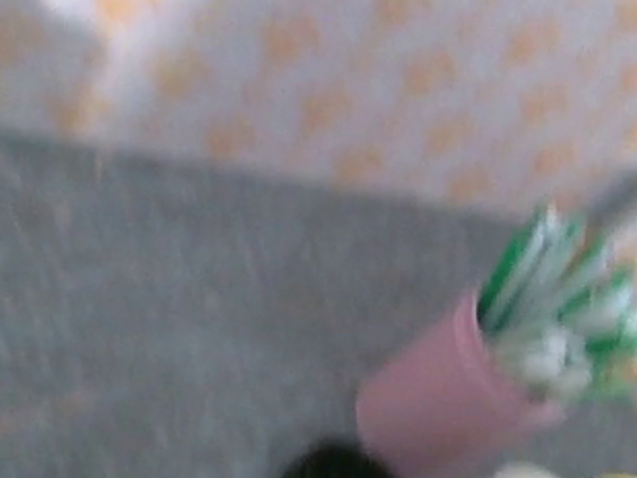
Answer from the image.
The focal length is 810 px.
Relative to the camera, the point at (448, 155) sits at a depth of 84.2 cm.
Of the point at (258, 452) and the point at (413, 106), nearest the camera position is the point at (258, 452).
In the real scene, the point at (458, 466) and the point at (258, 452) are separated by 15.6 cm, point to point.
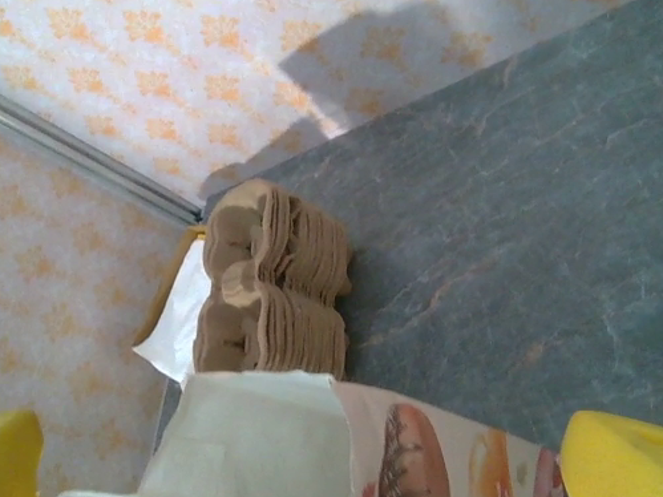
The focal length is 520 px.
Relative to the camera, the point at (108, 211) sits at a depth of 84.4 cm.
Of the point at (253, 65) and the point at (137, 174), nearest the camera position is the point at (253, 65).
In the real scene, the point at (24, 13) and the point at (108, 211) are separated by 33.6 cm, point to point.
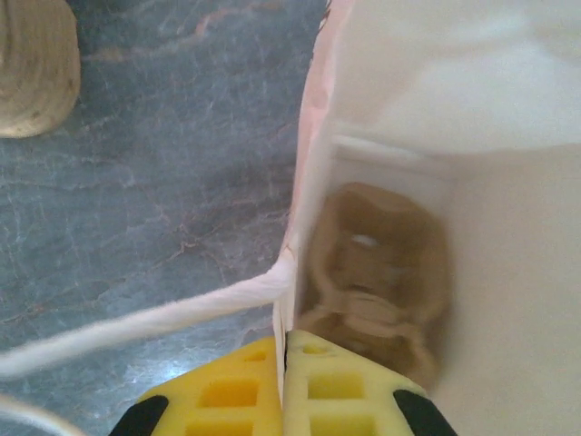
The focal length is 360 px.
Relative to the camera, the point at (291, 44) sits at a depth of 31.0 cm.
Of the point at (243, 51) and the point at (44, 84), nearest the camera position is the point at (44, 84).
In the real scene, the point at (107, 98) and the point at (95, 62) are separated by 2.9 cm, point to point.
